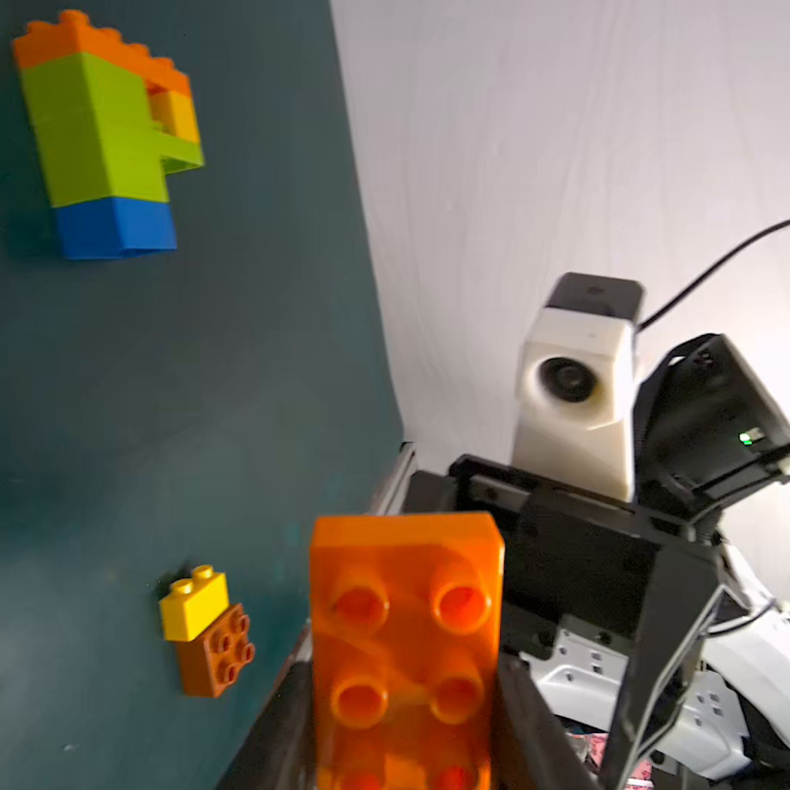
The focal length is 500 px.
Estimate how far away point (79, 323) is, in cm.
20.6
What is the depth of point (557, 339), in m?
0.181
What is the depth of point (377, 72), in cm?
54.2
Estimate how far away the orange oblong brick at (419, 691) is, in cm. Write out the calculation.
Physical size ≈ 3.0 cm
Edges: (315, 691), (492, 691)
Size in pixels = 492 - 315 = 177 px
Distance = focal length × physical size / size in pixels = 500 × 3.0 / 177 = 8.5 cm
